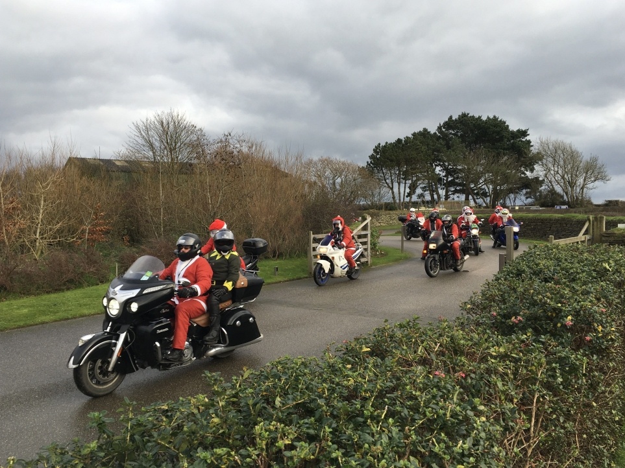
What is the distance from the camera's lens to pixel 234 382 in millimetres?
2455

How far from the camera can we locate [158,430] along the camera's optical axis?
200 centimetres

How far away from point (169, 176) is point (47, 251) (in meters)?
6.35

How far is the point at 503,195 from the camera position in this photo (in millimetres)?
55093

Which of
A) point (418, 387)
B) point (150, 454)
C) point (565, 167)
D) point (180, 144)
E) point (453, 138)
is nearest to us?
point (150, 454)

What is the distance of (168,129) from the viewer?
854 inches

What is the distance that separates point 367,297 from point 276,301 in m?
2.22

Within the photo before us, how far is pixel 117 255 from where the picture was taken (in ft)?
57.1

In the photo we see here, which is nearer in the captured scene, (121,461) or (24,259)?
(121,461)

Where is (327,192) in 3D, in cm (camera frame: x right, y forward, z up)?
(78, 2319, 221)

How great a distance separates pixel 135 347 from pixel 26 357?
2768 millimetres

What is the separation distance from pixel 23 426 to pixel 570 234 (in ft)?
89.8

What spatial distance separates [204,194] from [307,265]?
4749 mm

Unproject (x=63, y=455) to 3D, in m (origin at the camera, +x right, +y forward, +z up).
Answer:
(-1.03, 1.81, -0.92)

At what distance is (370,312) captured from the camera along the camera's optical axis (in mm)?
9041

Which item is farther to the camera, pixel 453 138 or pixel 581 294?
pixel 453 138

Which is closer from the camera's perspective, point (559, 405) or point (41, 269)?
point (559, 405)

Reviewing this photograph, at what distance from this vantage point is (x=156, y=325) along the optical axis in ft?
16.2

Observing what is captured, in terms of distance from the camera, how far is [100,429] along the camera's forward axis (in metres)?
1.90

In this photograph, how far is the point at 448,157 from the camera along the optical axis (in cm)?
5688

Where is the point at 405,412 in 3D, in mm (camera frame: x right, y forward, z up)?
(432, 2038, -826)

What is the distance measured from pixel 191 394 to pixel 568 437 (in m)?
3.65

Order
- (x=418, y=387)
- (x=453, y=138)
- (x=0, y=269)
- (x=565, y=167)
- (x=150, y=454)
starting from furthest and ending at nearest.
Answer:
1. (x=453, y=138)
2. (x=565, y=167)
3. (x=0, y=269)
4. (x=418, y=387)
5. (x=150, y=454)
